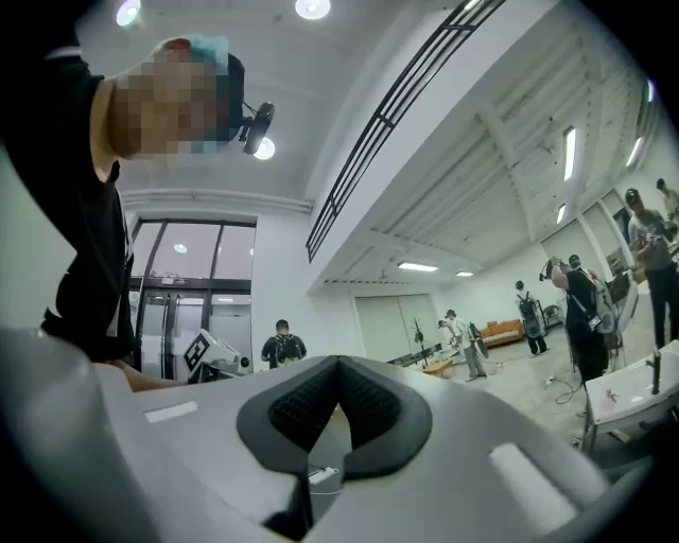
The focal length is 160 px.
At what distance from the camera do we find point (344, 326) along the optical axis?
12.532ft

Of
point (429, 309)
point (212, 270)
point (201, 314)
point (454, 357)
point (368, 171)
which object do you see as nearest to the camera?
point (368, 171)

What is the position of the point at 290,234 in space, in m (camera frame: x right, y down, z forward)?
(-1.317, -1.112, 4.105)

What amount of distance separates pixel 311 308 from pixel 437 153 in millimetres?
3475

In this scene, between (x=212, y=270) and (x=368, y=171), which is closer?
(x=368, y=171)

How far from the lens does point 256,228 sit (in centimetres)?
380.2

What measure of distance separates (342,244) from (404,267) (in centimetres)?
145.4

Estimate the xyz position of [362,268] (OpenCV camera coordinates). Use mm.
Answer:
(516, -170, 3572)

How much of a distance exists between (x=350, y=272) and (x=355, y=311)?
42.97 inches

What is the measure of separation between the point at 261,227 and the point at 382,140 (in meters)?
3.460

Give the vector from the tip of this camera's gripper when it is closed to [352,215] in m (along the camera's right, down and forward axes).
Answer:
(0.170, -0.792, 1.765)

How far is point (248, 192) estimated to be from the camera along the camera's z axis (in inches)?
146.01

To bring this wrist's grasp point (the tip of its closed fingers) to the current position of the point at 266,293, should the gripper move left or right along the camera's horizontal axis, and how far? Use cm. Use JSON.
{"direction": "left", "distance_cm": 159.5}

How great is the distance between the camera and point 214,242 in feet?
11.149

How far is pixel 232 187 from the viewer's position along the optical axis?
344.7cm

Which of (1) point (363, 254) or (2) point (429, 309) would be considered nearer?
(1) point (363, 254)

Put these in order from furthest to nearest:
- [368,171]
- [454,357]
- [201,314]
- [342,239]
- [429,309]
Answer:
[429,309] → [454,357] → [201,314] → [342,239] → [368,171]

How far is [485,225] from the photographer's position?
2.481m

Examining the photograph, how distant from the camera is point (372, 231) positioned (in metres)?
2.334

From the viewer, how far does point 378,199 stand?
1467 mm

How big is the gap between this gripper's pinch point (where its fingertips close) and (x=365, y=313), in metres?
4.512

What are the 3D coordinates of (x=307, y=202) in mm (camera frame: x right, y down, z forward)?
(-932, -2153, 4330)

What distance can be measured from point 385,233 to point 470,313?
16.944 ft

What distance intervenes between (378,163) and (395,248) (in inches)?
56.74

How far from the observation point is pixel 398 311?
195.35 inches

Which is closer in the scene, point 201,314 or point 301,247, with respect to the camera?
point 201,314

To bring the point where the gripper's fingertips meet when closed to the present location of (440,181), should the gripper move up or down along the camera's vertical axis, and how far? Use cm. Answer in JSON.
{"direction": "up", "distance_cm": 120.3}
